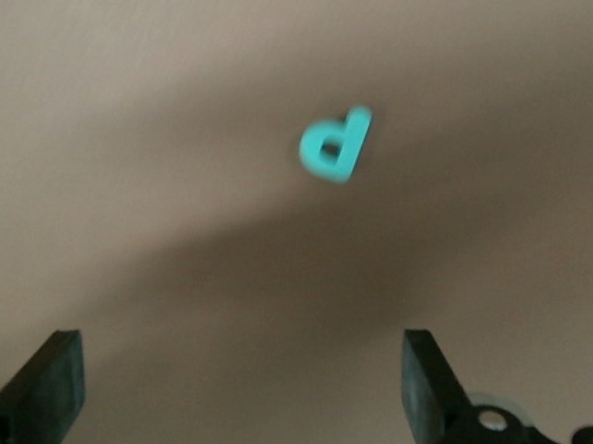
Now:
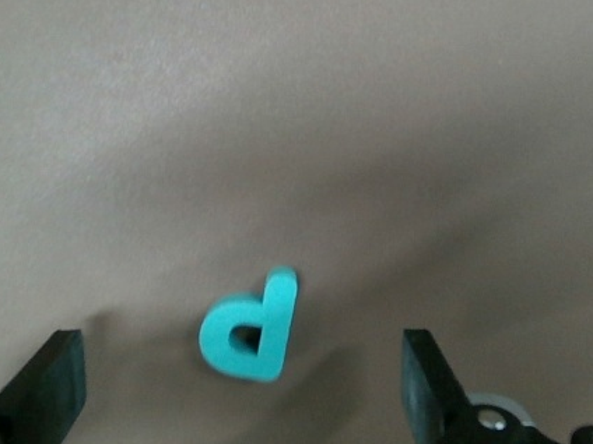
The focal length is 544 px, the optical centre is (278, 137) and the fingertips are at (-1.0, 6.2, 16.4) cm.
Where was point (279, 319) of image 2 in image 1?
[355, 139]
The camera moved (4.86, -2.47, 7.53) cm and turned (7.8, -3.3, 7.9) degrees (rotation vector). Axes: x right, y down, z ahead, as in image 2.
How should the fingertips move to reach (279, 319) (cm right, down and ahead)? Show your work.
In image 1: (355, 139)
Lens distortion: small
Corrected for the turn = (355, 139) rotated by (-7.8, 3.3, -7.9) degrees = (393, 201)
Shift in y = 201 − 319 = -118 px
Pixels from centre = 201 − 137 = 64 px
Depth = (focal length × move down − pixels from centre × move ahead) / shift = (544 × (-2.47) − 64 × 7.53) / (-118) = (-1343.68 − 481.92) / (-118) = -1825.6 / (-118) = 15.5 cm
Right of the camera = (x − centre x) × depth / focal length = (279 − 278) × 15.5 / 544 = 0.0 cm
Down from the camera = (y − centre y) × depth / focal length = (319 − 137) × 15.5 / 544 = 5.2 cm
From the fingertips = (right, down, depth) − fingertips = (0.0, 5.2, 15.5) − (-1.0, 6.2, 16.4) = (1.0, -1.0, -0.9) cm
If I closed now, would that point be between the fingertips? maybe
